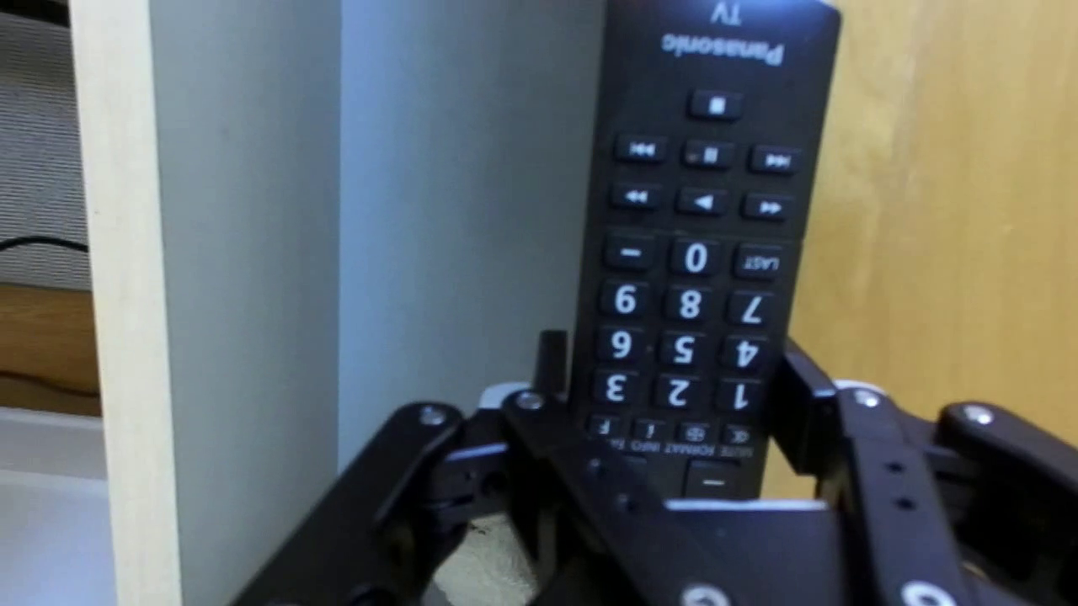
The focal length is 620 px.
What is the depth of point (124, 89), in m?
0.218
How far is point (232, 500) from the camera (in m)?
0.305
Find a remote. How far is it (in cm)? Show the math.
Pixel: (700, 228)
Edge pixels: (584, 232), (800, 254)
Apparent size = sqrt((800 - 584)**2 + (254 - 232)**2) = 217 px
Physical size ~ 4.9 cm
Distance = focal length * physical size / apparent size = 620 * 4.9 / 217 = 14.0 cm
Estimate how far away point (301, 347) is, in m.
0.368
